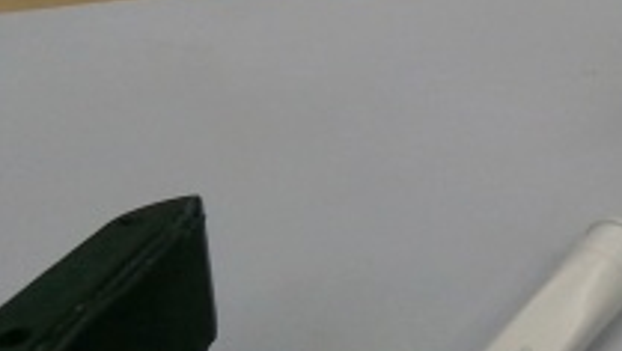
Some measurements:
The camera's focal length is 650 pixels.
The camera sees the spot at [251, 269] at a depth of 23.2 cm.
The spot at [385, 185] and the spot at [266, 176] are 4.9 cm apart.
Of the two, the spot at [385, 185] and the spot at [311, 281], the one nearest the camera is the spot at [311, 281].
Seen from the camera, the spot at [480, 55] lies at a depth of 35.2 cm.
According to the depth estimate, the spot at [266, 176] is 27.2 cm from the camera.
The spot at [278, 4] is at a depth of 40.6 cm.
